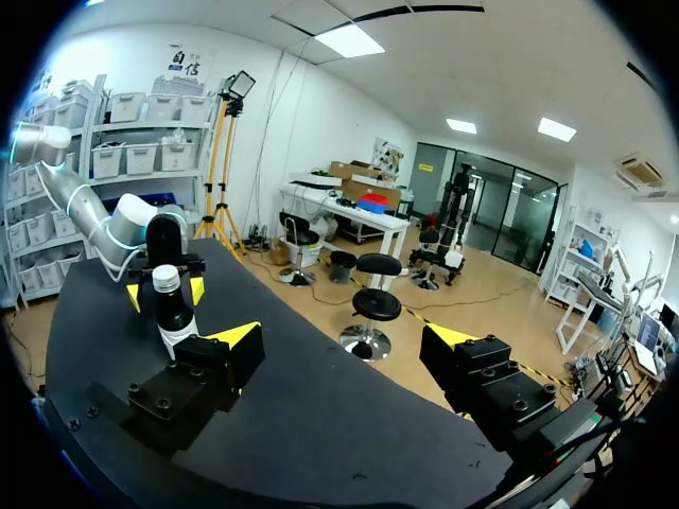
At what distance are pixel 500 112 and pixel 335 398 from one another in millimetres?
3848

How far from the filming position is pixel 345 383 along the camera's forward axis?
1.150 feet

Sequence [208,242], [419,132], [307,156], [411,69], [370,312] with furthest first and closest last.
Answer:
[419,132] > [307,156] > [411,69] > [370,312] > [208,242]

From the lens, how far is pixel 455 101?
8.382ft

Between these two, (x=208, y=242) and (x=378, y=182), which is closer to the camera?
(x=208, y=242)

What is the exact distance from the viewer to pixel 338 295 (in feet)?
6.690

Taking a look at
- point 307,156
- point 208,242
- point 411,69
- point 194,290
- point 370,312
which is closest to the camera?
point 194,290

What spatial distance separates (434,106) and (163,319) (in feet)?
14.023

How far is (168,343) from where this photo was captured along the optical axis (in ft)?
0.801

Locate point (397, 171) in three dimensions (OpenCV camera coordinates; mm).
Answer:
(1211, -1875, 4879)

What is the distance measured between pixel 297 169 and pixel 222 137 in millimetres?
1197

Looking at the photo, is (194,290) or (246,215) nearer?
(194,290)

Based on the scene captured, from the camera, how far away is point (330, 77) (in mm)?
2563

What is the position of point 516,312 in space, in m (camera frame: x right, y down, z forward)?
(2.174, 0.771, 2.158)

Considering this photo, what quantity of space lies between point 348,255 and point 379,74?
2.571 metres

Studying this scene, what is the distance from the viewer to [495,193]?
4230mm

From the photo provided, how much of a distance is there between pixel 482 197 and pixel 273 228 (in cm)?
458.5

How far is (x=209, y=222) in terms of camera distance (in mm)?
1743

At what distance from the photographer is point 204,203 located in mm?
1898

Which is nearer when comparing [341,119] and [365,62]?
[365,62]

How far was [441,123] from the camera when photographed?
12.546 feet

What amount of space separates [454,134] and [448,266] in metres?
3.506

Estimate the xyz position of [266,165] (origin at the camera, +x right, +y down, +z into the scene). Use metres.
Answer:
(-0.965, -1.057, 2.495)
